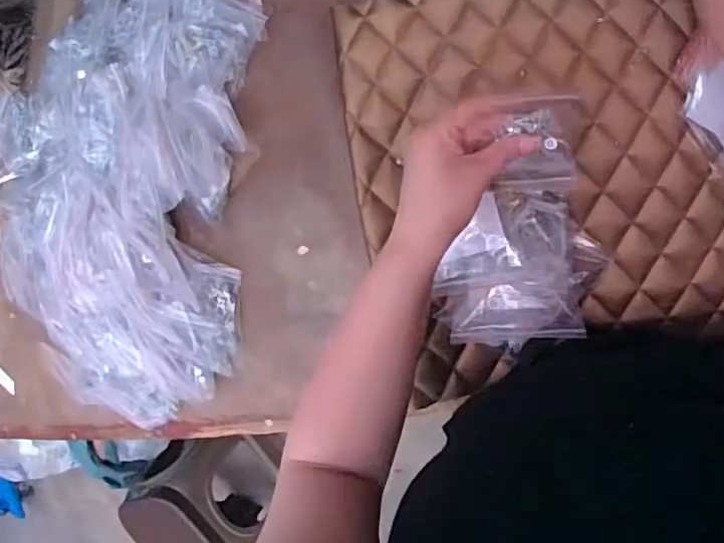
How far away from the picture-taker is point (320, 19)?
1.900ft

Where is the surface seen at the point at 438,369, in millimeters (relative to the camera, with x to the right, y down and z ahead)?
(77, 102, 635)

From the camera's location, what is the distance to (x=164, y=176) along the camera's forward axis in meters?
0.624

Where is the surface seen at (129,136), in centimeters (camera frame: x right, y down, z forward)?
(-27.1, -14.1, 65.7)

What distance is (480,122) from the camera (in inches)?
17.05

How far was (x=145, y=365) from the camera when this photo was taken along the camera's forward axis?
2.363 feet

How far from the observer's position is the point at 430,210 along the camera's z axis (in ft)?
1.393

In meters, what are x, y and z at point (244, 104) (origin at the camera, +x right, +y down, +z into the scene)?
(-0.135, -0.178, 0.662)

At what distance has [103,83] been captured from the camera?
657 mm

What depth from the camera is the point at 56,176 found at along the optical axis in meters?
0.750

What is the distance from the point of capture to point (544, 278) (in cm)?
54.9

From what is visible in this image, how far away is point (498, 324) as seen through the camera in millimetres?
556
